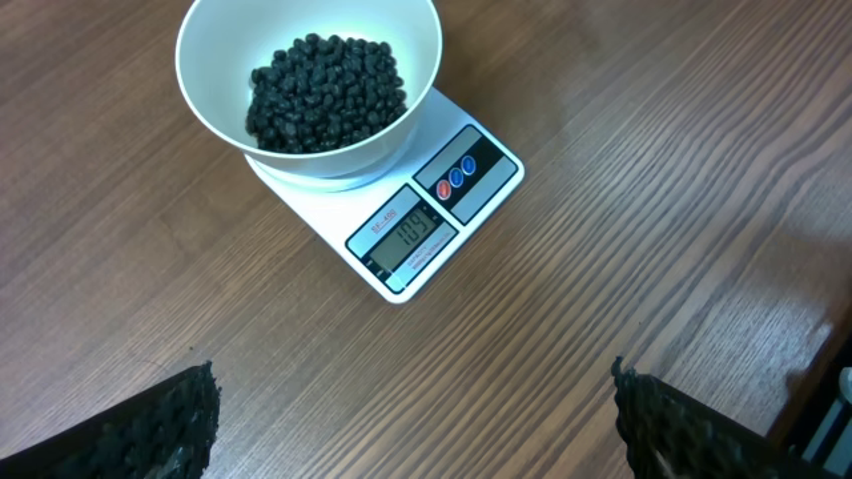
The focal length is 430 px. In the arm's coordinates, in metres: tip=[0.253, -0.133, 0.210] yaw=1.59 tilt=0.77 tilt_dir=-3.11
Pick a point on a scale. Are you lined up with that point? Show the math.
Scale: pixel (429, 214)
Going straight down, the gripper lands at: (430, 384)
Offset right in the picture ≈ -0.002 m
Offset up in the picture ≈ 0.123 m
Picture right, in the arm's axes = (cos(yaw), sin(yaw)) = (cos(1.59), sin(1.59)) = (-0.019, 1.000)
Picture up, in the arm's axes = (-sin(yaw), cos(yaw)) = (-1.000, -0.019)
Move = offset right × picture right + offset up × picture up = -0.002 × (-0.019, 1.000) + 0.123 × (-1.000, -0.019) = (-0.123, -0.004) m
New position = tip + move = (0.253, -0.133) + (-0.123, -0.004) = (0.130, -0.137) m
Distance to move = √((-0.123)² + (-0.004)²) = 0.123 m
Lined up (within 0.02 m)? 0.123 ≥ 0.02, so no
